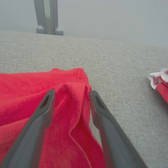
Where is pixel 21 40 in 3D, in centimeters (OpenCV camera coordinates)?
(-13.0, -9.0, 22.1)

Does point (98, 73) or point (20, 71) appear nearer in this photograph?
point (20, 71)

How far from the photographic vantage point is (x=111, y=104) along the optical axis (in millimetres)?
160

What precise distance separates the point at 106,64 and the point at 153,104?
9.2 cm

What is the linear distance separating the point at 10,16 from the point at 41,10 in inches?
5.84

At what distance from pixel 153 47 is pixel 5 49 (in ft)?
1.061

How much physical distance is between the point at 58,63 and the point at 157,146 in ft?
0.571

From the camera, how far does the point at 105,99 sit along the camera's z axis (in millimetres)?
163

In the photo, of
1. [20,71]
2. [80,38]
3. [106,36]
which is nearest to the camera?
[20,71]

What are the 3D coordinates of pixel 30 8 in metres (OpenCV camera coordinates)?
(-0.225, -0.320, 0.450)

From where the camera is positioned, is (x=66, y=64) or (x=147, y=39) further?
(x=147, y=39)

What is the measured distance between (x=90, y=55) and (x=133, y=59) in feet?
0.272

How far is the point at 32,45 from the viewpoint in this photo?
0.215 m

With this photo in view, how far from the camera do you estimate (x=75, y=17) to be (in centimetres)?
48.7

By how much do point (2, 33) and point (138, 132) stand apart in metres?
0.309

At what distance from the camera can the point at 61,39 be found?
0.245m

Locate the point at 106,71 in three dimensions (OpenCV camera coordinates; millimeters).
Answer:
(37, -20, 198)

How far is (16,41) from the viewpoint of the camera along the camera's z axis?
0.709 feet

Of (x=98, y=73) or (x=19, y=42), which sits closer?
(x=98, y=73)

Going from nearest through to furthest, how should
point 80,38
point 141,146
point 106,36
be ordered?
point 141,146 < point 80,38 < point 106,36

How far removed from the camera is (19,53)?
0.192 metres

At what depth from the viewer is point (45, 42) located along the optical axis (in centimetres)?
22.7

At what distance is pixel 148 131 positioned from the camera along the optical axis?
5.82 inches
